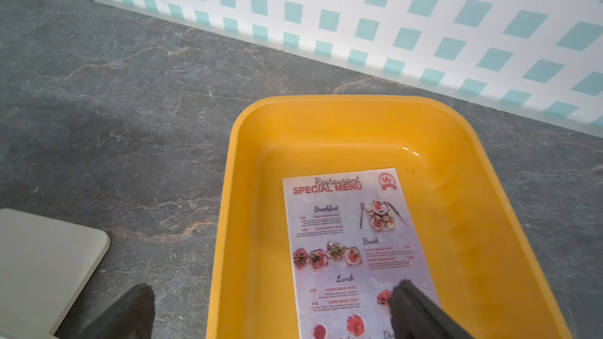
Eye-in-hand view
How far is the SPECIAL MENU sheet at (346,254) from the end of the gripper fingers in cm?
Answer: About 20 centimeters straight-line.
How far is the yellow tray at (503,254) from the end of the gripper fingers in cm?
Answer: About 24 centimeters straight-line.
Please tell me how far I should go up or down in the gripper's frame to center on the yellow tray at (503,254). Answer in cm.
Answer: It's 8 centimeters down in the gripper's frame.
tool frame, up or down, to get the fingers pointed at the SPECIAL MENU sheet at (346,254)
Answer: Move the gripper down.
